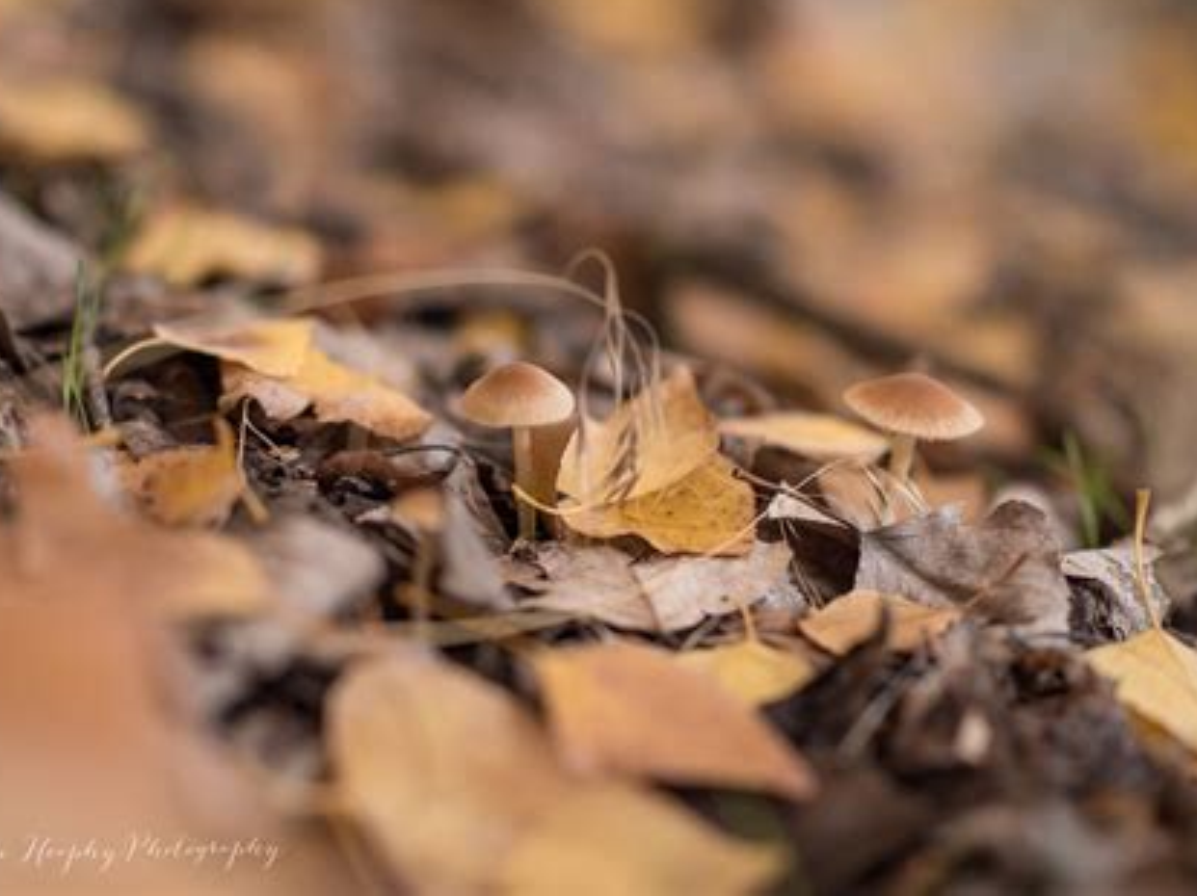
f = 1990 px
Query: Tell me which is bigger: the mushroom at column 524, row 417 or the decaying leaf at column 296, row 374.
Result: decaying leaf
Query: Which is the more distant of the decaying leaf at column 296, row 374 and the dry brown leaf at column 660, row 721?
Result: decaying leaf
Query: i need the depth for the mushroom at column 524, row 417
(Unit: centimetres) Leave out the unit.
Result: 33.6
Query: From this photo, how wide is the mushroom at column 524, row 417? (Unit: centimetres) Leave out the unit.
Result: 1.7
